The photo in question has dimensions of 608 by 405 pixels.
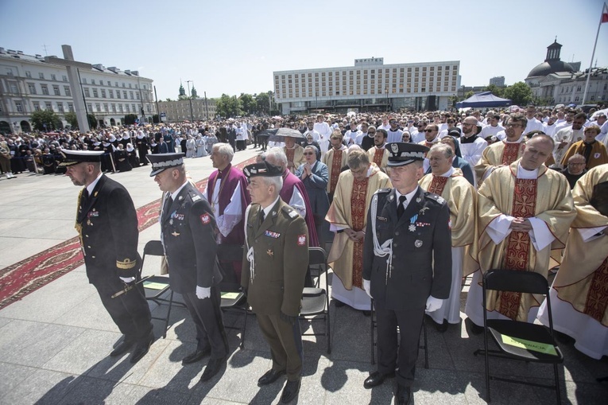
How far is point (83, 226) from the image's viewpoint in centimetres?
327

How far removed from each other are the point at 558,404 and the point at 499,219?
169 cm

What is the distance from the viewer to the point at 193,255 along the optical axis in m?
3.06

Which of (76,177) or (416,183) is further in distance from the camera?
(76,177)

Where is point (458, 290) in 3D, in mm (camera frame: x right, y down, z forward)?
(1901, 1082, 3602)

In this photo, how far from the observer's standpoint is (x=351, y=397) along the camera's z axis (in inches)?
109

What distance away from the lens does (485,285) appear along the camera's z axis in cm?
301

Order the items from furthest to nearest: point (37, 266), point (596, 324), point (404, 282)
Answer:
point (37, 266) → point (596, 324) → point (404, 282)

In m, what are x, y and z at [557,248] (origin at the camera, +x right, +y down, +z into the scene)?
(2.79, 0.51, 3.24)

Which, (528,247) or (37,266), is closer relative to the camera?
(528,247)

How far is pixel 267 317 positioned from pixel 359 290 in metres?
1.77

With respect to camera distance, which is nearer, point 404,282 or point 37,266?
point 404,282

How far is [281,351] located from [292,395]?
1.27ft

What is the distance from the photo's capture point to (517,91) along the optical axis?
79938 millimetres

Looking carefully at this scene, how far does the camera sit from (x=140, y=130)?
1866cm

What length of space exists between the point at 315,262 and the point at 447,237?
1651 mm

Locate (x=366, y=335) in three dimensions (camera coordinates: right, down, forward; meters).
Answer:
(0.78, 1.64, 3.64)

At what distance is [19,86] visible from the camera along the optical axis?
70.6 m

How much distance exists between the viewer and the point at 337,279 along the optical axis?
14.3 feet

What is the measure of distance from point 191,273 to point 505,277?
3245 millimetres

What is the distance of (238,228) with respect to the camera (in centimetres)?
427

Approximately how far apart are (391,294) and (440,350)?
4.45 ft

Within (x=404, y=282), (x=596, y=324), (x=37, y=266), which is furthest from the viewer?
(x=37, y=266)
